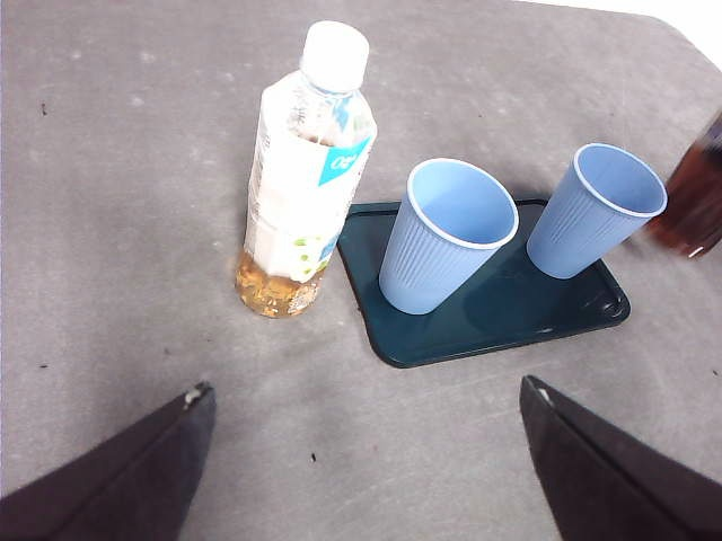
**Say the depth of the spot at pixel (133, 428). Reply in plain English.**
It's about 9.7 centimetres away.

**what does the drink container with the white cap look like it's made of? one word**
Plastic

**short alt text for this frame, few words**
Gripper view of bottle, cups and tray

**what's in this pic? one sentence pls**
Two light blue cups sit on a dark tray beside a white-capped bottle with some amber liquid in it, with a blurry reddish-brown object at the right edge and dark gripper fingers at the bottom.

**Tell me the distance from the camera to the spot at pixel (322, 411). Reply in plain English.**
Somewhere near 35.5 centimetres.

